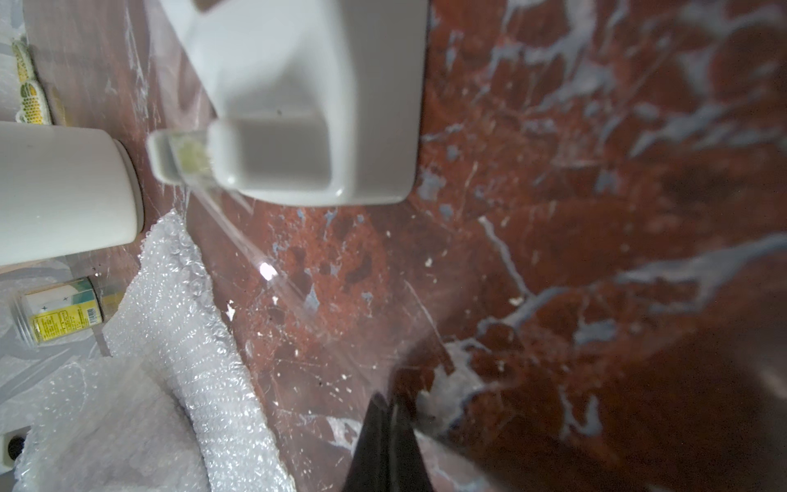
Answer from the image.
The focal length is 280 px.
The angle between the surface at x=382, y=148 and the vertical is 6 deg.
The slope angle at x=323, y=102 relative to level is 12 deg.
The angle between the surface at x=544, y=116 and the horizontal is 0 deg.
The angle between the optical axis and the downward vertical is 36 deg.
